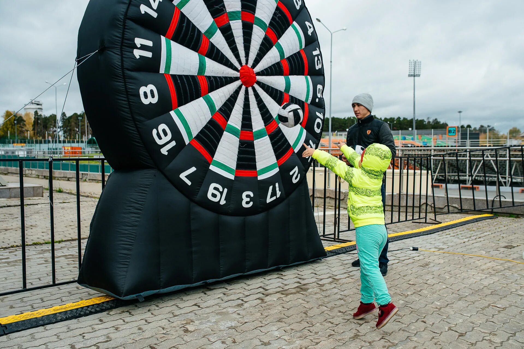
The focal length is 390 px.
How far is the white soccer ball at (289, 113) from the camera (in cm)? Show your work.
Opposite edges: (277, 115), (303, 115)
Actual span ≈ 29.8 cm
Apparent span = 303 - 277 = 26 px
Distance from the camera = focal length · actual span / apparent span = 390 · 29.8 / 26 = 447.0 cm
